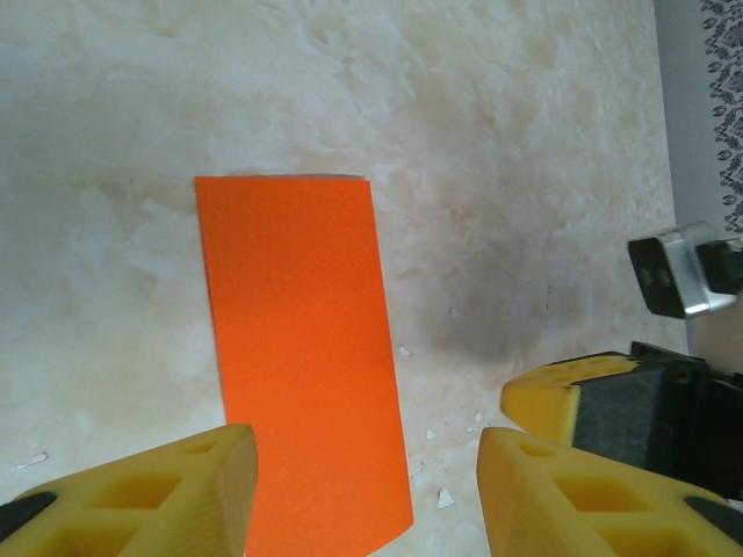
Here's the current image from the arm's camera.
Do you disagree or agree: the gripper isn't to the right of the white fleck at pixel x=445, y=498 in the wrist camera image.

agree

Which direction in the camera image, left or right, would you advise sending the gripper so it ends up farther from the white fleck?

left

